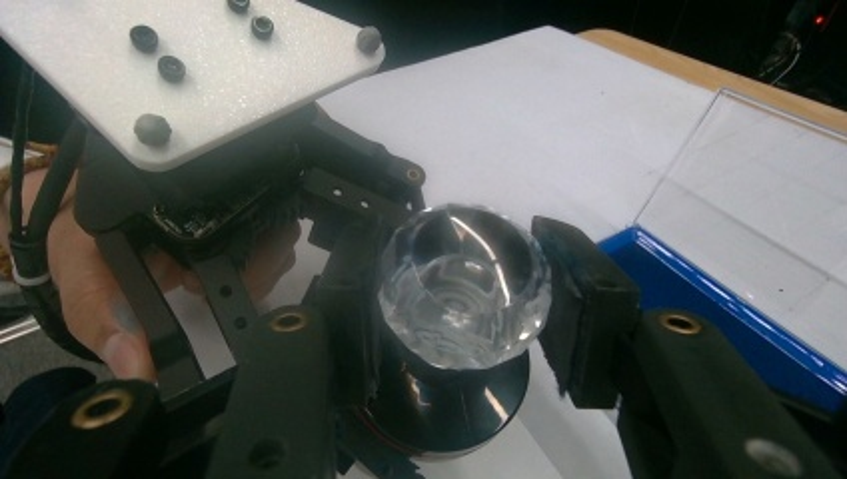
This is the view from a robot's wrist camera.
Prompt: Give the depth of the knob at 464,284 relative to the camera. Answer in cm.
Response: 8.5cm

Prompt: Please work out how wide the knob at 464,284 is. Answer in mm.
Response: 34mm

